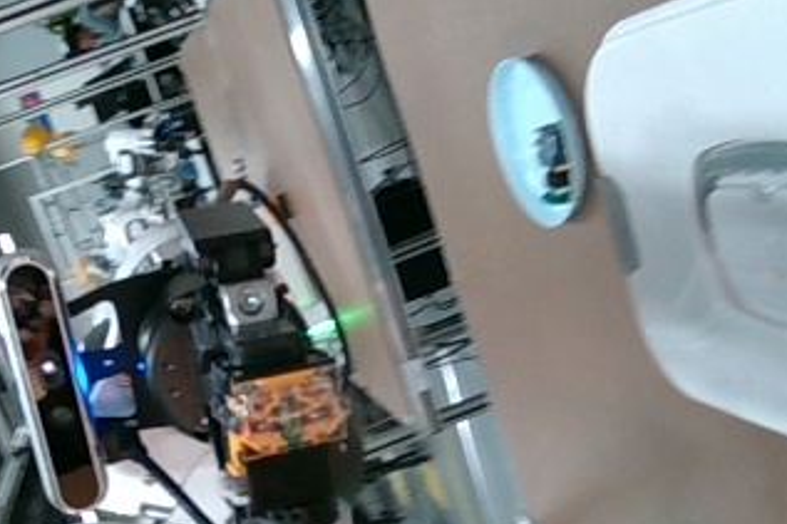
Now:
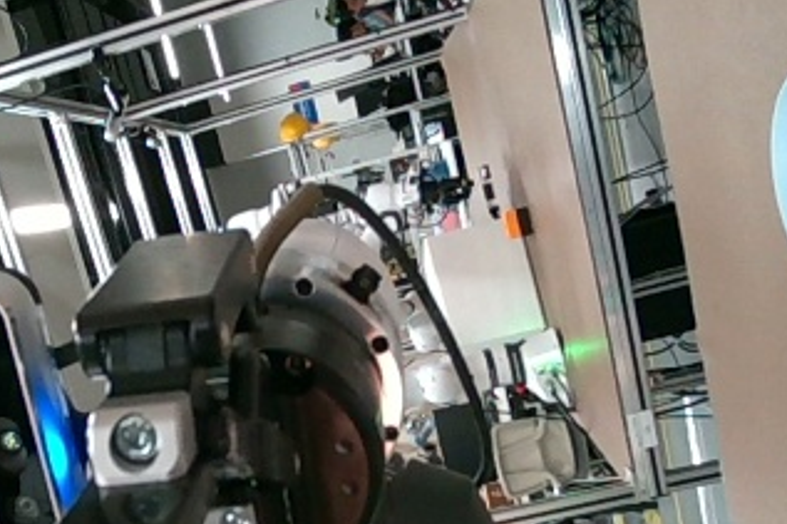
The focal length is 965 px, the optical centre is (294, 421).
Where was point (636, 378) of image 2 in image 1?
[404, 333]
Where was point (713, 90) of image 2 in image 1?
[440, 79]
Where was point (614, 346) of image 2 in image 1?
[381, 307]
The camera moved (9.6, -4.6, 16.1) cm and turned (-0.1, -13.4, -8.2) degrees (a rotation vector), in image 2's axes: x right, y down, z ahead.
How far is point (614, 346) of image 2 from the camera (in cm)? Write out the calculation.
In image 1: (381, 307)
Lens distortion: small
With the camera's turn undone = (381, 307) rotated by (0.1, 13.4, 8.2) degrees = (634, 330)
Shift in x = 634 - 614 = 20 px
Pixels from centre = 634 - 294 = 340 px
Depth = (focal length * move right - pixels from centre * move ahead) / shift = (965 * 9.6 - 340 * 16.1) / 20 = (9264 - 5474) / 20 = 3790 / 20 = 189.5 cm
